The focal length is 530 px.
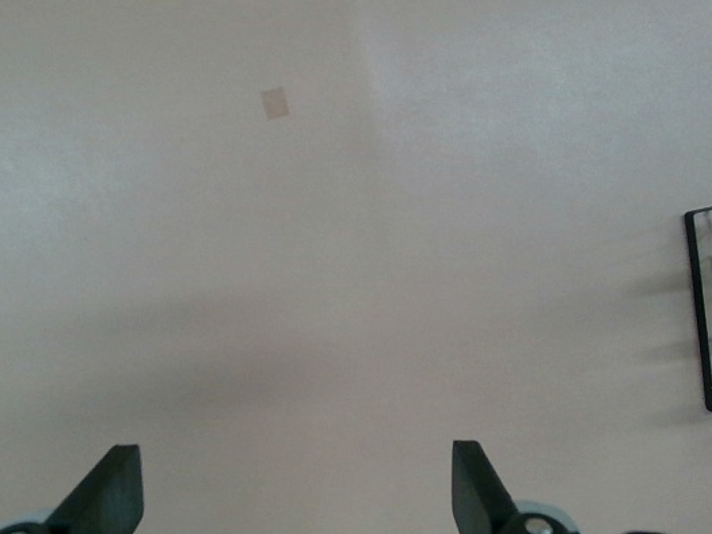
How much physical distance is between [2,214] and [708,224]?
0.76 m

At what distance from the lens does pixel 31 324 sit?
1.861 feet

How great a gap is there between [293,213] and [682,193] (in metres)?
0.41

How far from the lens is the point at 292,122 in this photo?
0.54 meters

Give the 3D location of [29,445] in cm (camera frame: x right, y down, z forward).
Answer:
(-37.5, 20.5, 58.6)

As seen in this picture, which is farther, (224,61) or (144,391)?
(144,391)

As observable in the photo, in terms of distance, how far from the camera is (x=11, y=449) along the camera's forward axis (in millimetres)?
587

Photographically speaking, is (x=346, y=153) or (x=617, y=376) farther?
(x=617, y=376)

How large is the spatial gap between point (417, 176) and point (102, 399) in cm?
42.7

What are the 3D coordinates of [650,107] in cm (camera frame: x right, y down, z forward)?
(30.3, -16.5, 54.8)

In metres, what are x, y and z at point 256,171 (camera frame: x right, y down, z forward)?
(-0.105, -0.101, 0.549)

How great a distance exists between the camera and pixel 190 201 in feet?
1.81

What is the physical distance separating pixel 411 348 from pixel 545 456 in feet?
0.64

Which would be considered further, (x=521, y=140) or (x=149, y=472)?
(x=149, y=472)

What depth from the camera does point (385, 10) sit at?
52.9 cm

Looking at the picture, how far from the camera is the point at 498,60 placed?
53.9 centimetres

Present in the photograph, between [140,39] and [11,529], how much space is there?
53.7 cm

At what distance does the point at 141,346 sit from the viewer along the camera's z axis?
1.880ft

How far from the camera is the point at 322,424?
0.59 metres

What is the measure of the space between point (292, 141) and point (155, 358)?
28.2 cm

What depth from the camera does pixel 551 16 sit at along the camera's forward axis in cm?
53.4
